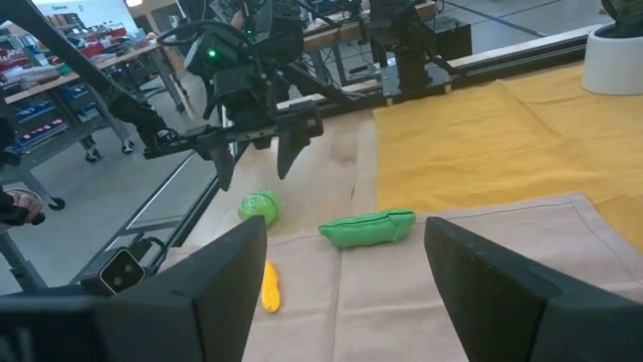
Query: In terms of depth, which comes first from the camera: the spot at pixel (x=124, y=99) or the spot at pixel (x=221, y=213)?
Result: The spot at pixel (x=221, y=213).
Query: Between the spot at pixel (x=462, y=254) and the spot at pixel (x=610, y=240), which is nearer the lens?
Result: The spot at pixel (x=462, y=254).
Query: The spot at pixel (x=524, y=281) is how far from the camera? [millimeters] A rough figure will do.
Result: About 63 mm.
Query: How far into the scene is the spot at pixel (x=418, y=87), counting from the camera? [millimeters] A rough figure will do.
Result: About 612 mm.
Query: distance from camera to the spot at pixel (x=113, y=149)? [millimeters] A rough figure will do.
Result: About 4250 mm.
